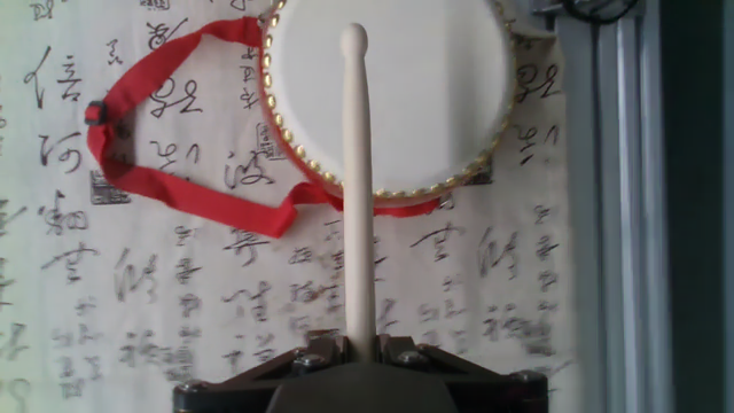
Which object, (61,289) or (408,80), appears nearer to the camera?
(408,80)

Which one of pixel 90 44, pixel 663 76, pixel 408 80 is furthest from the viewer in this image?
pixel 663 76

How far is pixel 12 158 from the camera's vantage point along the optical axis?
42.2cm

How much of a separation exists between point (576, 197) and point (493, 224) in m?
0.078

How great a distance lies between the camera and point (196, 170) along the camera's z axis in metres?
0.433

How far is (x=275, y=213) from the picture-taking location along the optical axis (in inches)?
16.93

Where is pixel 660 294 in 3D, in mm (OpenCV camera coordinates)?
(259, 83, 466)

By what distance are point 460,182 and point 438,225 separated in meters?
0.104

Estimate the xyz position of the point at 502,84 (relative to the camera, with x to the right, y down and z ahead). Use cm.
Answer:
(8.5, -7.5, 33.2)

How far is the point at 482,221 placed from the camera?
1.471ft

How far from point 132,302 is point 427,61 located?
1.015ft

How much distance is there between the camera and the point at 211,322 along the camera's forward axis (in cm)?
43.8

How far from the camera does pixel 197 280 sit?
436 millimetres

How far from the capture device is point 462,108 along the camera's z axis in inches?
13.01

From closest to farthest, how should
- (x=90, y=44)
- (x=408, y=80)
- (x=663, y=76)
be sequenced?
(x=408, y=80)
(x=90, y=44)
(x=663, y=76)

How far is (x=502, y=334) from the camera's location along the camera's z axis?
0.452 meters

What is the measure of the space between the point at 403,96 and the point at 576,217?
0.728 feet

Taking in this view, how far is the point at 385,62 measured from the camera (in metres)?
0.323

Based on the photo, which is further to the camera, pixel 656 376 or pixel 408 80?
pixel 656 376

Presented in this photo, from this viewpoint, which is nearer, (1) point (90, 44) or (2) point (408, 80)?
(2) point (408, 80)

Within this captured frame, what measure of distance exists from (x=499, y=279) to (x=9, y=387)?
1.381 feet

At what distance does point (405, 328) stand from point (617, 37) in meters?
0.314

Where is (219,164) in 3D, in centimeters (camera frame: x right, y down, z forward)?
(-12.6, -3.1, 43.4)
